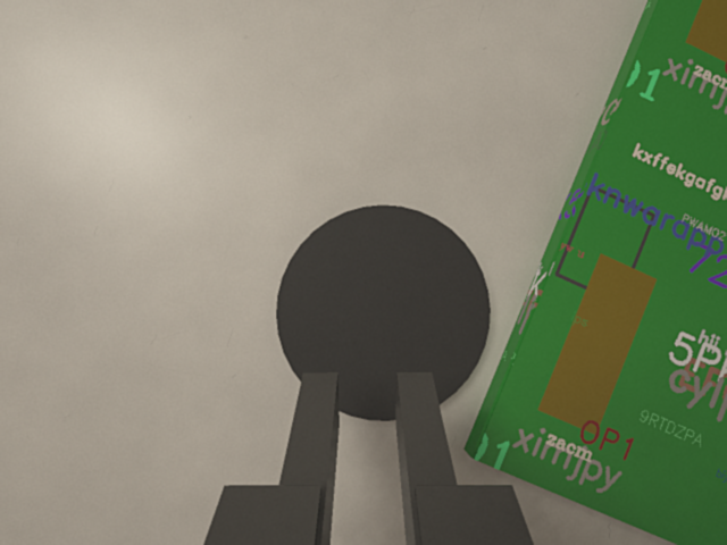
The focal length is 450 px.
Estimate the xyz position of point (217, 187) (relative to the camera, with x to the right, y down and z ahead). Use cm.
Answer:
(-5.8, -3.4, 17.8)

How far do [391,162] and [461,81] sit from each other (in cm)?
4.6

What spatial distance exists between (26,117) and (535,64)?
207mm

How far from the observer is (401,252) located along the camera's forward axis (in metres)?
0.179

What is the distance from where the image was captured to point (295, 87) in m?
0.182

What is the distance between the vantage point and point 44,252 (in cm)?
17.2

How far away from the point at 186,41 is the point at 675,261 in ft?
0.710

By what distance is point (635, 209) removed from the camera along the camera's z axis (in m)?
0.181

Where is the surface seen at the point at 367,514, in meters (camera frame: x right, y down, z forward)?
(0.002, 0.097, 0.179)

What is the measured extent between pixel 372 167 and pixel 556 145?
79 millimetres

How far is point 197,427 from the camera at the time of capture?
174 millimetres

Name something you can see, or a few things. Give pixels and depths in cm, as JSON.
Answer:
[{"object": "coaster", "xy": [383, 307], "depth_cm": 17.8}]

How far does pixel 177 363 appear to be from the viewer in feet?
0.573

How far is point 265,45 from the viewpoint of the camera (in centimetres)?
18.1

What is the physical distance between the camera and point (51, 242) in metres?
0.172
